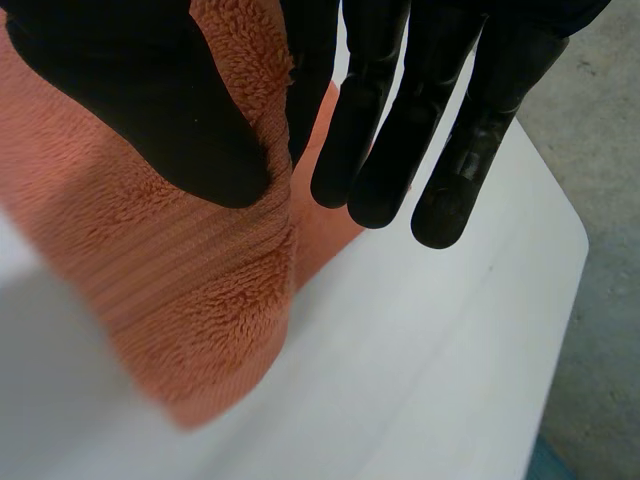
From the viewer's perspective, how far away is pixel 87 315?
6.26 inches

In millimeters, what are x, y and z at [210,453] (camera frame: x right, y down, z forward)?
(-47, 95, 172)

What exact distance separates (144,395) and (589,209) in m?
0.685

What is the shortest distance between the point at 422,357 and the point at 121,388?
0.198 meters

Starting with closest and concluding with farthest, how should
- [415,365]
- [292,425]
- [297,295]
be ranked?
[292,425]
[297,295]
[415,365]

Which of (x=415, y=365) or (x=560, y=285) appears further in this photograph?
(x=560, y=285)

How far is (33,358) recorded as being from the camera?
14.4 centimetres

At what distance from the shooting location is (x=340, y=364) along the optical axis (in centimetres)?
23.2

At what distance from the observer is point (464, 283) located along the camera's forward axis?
1.133ft

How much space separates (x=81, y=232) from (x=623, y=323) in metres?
0.805

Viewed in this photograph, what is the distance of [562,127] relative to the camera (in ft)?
1.941

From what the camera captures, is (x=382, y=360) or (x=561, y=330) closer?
(x=382, y=360)

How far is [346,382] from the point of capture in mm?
230

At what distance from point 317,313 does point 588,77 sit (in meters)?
0.561

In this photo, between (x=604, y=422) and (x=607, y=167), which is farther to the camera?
(x=604, y=422)

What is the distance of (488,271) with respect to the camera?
1.245 feet

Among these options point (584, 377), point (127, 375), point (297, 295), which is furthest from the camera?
point (584, 377)

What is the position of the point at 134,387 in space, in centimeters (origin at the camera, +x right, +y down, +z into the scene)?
(-7.5, 6.3, 16.2)

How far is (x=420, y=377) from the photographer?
272 millimetres

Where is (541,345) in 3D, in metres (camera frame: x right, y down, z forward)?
(0.232, 0.112, 0.403)

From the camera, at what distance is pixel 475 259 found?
14.61 inches

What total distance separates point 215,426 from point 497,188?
41.1cm

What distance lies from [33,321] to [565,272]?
56.6 centimetres
